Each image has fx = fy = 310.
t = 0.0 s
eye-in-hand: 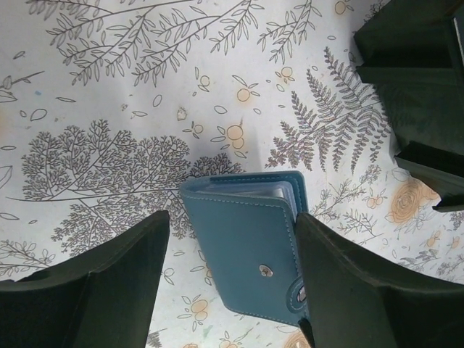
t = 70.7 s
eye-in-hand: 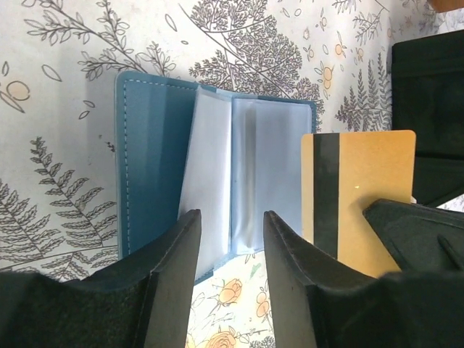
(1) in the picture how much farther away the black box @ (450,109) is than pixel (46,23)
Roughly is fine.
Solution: 14 cm
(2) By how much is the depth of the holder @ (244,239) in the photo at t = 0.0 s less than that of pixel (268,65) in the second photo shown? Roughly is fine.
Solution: 3 cm
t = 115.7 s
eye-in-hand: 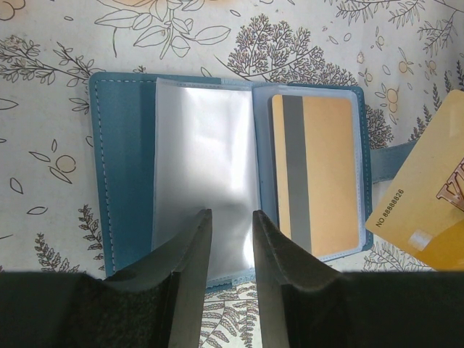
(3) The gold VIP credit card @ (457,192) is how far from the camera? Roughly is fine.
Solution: 15 cm
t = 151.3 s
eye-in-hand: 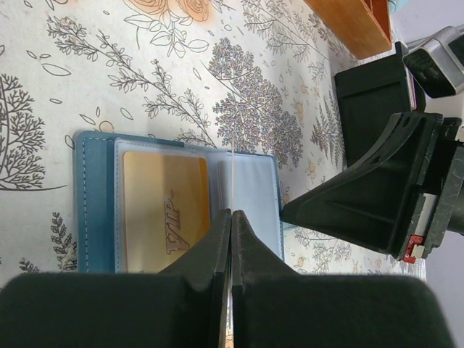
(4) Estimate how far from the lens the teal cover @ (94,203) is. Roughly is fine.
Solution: 14 cm
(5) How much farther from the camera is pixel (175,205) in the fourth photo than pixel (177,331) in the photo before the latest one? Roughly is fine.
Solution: 10 cm
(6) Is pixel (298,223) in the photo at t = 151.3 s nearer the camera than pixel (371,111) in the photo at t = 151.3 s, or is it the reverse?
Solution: pixel (298,223) in the photo at t = 151.3 s
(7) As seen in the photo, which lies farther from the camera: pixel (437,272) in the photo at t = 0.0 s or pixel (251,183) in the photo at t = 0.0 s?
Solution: pixel (437,272) in the photo at t = 0.0 s
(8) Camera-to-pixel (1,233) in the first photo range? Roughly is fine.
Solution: 17 cm
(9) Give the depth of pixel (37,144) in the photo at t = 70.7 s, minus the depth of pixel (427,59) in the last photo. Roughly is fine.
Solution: -9 cm
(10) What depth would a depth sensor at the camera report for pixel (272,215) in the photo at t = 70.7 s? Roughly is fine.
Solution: 13 cm
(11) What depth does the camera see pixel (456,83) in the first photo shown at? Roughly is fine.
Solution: 16 cm
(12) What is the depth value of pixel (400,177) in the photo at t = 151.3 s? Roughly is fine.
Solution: 21 cm
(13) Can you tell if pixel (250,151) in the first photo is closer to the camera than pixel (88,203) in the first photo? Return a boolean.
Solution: false
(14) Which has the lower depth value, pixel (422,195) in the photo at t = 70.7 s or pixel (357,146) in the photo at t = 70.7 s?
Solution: pixel (357,146) in the photo at t = 70.7 s
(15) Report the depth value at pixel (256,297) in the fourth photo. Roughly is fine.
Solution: 4 cm
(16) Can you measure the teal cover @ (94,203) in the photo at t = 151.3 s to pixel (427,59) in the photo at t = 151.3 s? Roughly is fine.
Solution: 23 cm
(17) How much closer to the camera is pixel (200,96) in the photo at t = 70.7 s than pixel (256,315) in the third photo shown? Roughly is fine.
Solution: 2 cm
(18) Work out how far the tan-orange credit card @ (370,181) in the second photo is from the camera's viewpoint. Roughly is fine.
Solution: 15 cm
